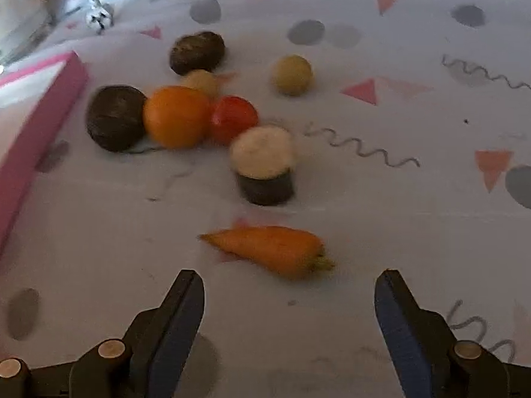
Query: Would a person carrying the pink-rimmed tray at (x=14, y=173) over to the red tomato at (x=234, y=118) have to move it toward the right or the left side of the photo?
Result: Right
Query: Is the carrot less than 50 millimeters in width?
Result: Yes
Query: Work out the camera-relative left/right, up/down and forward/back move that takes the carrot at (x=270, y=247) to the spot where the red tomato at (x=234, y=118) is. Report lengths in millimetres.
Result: Left: 21 millimeters / up: 61 millimeters / forward: 46 millimeters
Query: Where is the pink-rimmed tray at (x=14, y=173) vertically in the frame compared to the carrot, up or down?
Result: Up
